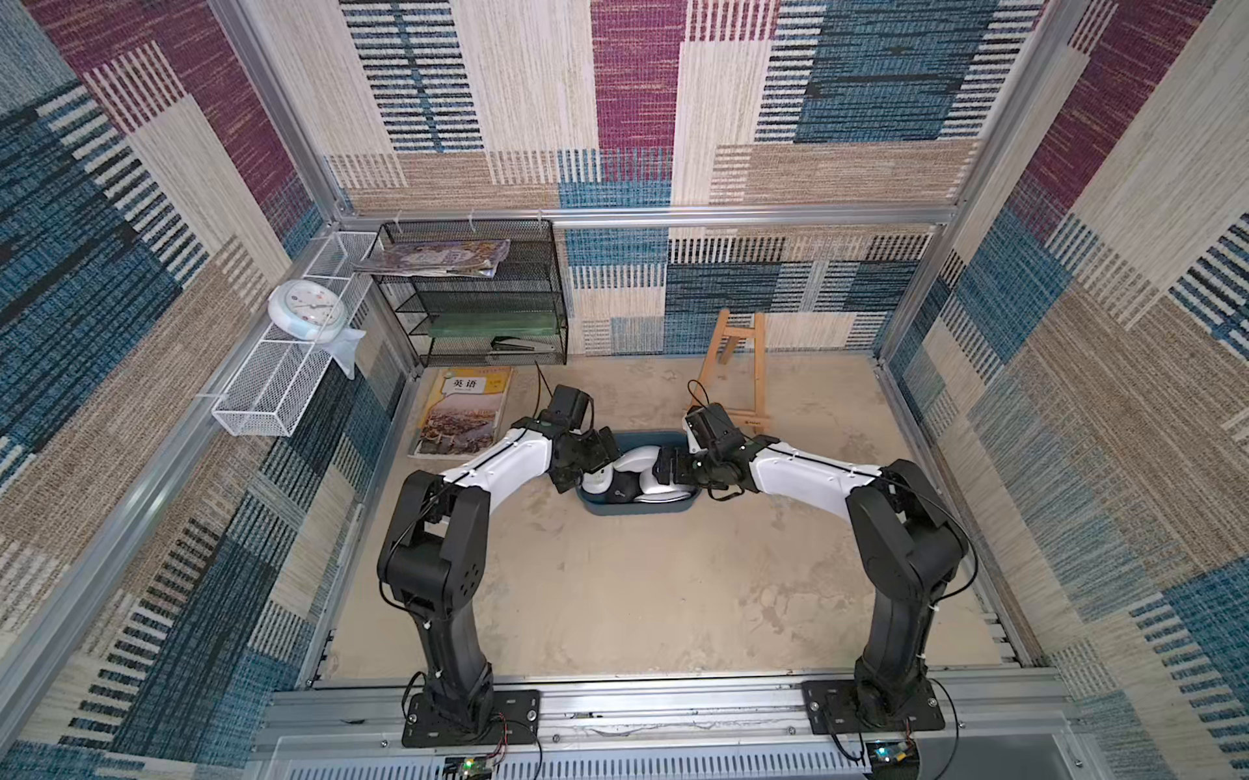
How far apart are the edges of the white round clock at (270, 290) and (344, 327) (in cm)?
10.8
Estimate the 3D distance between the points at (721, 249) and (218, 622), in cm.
105.1
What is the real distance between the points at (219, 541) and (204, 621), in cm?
10.3
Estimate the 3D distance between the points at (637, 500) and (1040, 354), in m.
0.712
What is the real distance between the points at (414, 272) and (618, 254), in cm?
41.8
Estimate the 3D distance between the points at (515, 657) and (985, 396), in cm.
96.2
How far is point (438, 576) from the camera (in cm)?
49.6
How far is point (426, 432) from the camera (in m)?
1.074
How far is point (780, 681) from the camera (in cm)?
80.5
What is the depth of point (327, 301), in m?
0.787
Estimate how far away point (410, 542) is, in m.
0.504
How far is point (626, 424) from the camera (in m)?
1.104
